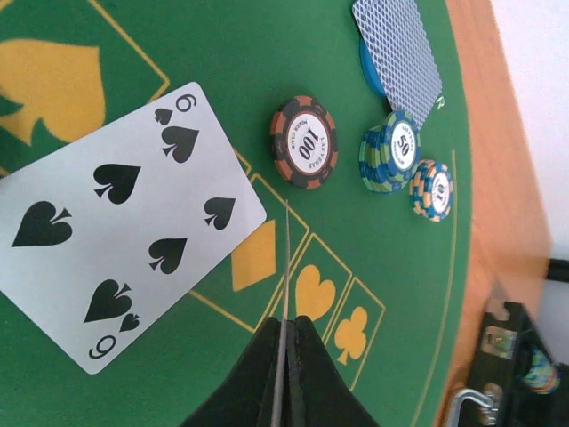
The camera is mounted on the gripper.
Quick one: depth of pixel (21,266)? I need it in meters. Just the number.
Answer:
0.094
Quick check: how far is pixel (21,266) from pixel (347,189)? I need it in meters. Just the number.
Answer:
0.146
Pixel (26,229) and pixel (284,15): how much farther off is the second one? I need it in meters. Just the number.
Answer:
0.060
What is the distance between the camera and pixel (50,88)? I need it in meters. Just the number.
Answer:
0.097
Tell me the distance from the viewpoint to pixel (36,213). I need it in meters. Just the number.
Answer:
0.096
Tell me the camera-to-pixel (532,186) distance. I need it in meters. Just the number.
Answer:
0.461
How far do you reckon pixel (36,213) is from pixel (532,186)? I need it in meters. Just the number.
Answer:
0.542
